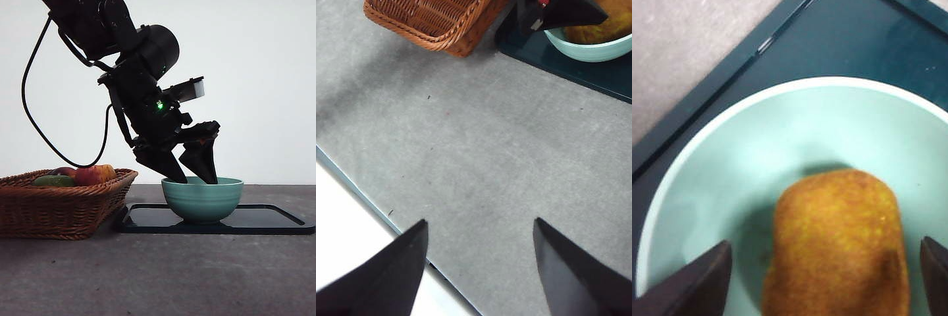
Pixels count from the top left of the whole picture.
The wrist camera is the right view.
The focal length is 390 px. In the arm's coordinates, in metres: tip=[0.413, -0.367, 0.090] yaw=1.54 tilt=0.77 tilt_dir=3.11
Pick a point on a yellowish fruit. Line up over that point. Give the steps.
Yellowish fruit: pixel (835, 262)
Spot straight below the gripper: (830, 255)
Gap right in the picture: about 0.002 m
Gap up in the picture: about -0.003 m
Picture right, in the arm's axes = (cos(yaw), sin(yaw)) = (cos(1.54), sin(1.54)) = (0.031, 1.000)
Picture up, in the arm's axes = (-sin(yaw), cos(yaw)) = (-1.000, 0.031)
Move = gap right * picture right + gap up * picture up = 0.002 * (0.031, 1.000) + (-0.003) * (-1.000, 0.031) = (0.003, 0.002) m
Goal = tip + move = (0.413, -0.367) + (0.003, 0.002) = (0.416, -0.365) m
Distance to move = sqrt(0.003^2 + 0.002^2) = 0.004 m
Lined up before moving (within 0.02 m)? 0.004 < 0.02, so yes
